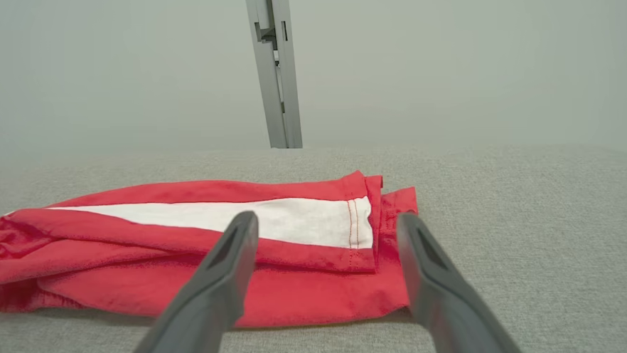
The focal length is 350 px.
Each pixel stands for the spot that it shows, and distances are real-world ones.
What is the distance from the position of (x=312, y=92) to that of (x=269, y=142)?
0.15 m

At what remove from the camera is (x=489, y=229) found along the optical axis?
0.956 feet

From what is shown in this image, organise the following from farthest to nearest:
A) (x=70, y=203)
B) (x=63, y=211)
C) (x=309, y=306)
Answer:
1. (x=70, y=203)
2. (x=63, y=211)
3. (x=309, y=306)

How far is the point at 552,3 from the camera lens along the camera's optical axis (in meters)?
0.62

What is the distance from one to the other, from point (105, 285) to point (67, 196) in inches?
9.04

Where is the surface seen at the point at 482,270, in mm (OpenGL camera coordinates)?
(124, -69, -252)

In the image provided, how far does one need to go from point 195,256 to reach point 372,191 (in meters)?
0.14

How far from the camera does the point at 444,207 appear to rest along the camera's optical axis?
323 millimetres

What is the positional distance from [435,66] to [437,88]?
0.04m

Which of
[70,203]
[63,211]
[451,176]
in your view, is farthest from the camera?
[451,176]

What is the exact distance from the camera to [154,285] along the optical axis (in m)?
0.23

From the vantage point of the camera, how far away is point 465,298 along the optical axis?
74 mm

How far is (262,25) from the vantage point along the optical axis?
69.5 cm

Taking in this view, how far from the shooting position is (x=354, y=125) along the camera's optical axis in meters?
0.77

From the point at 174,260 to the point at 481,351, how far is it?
0.745ft

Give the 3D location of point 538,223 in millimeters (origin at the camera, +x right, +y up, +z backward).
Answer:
(193, -41, -296)

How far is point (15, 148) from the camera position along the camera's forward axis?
0.89 meters

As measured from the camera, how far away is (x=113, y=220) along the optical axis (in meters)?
0.25

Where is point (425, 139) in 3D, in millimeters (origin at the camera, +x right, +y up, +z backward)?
(242, 78, -763)

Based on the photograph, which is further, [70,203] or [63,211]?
[70,203]

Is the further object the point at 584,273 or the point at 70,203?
the point at 70,203

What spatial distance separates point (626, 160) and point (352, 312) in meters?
0.41

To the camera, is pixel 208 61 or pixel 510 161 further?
pixel 208 61
